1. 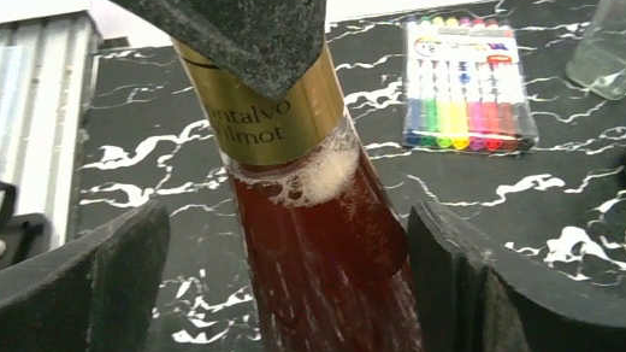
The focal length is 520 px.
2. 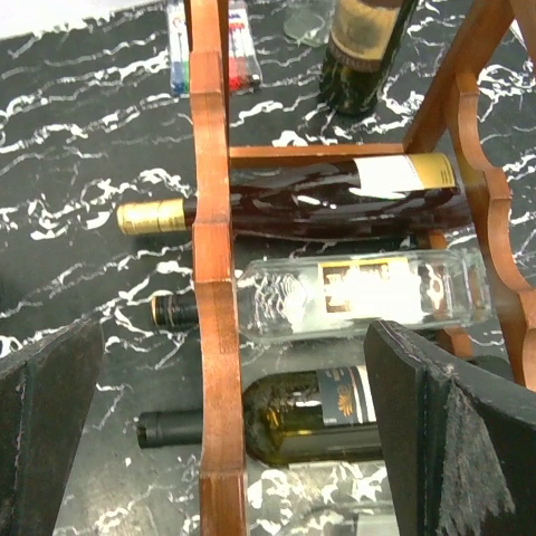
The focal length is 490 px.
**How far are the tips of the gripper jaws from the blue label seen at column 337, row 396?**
229 mm

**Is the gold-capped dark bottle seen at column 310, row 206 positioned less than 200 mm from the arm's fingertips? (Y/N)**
N

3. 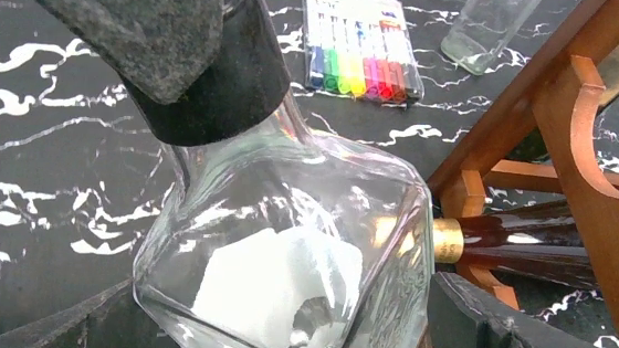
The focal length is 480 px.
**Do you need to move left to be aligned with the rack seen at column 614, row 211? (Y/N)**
N

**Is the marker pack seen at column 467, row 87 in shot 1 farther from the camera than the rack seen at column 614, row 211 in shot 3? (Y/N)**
Y

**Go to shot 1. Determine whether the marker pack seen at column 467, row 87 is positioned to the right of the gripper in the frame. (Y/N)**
Y

